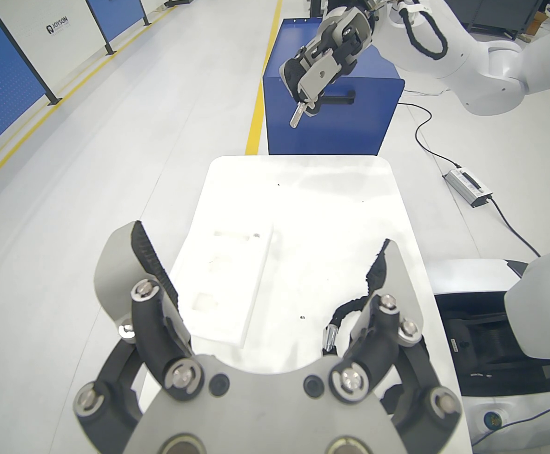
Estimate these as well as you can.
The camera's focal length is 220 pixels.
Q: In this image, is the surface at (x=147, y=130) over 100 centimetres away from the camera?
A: Yes.
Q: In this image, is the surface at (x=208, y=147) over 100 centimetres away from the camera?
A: Yes.
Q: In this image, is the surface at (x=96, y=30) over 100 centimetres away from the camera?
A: Yes.
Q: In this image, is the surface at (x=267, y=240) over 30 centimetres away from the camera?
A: Yes.
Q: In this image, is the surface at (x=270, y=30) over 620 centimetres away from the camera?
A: No.
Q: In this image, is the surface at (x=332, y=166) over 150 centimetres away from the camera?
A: No.
